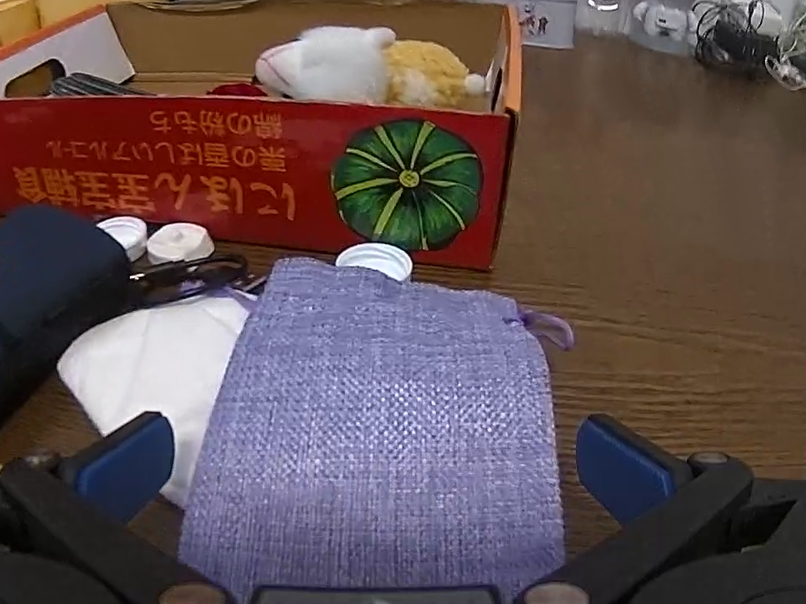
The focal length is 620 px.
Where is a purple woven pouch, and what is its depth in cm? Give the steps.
Position in the image: (382, 439)
Edge pixels: (207, 430), (553, 428)
Size in the image = √((553 − 207)² + (430 − 428)²) = 346 px
Real size ≈ 9.6 cm
Distance from the camera = focal length × real size ÷ size in the image = 620 × 9.6 ÷ 346 = 17.2 cm
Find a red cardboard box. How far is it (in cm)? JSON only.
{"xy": [272, 172], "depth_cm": 24.8}
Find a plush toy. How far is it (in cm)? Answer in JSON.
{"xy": [327, 62], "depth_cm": 27.2}
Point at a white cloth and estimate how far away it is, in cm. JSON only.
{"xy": [165, 356], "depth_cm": 19.7}
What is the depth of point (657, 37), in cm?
61.7
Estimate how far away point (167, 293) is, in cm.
24.1
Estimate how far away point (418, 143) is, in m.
0.228
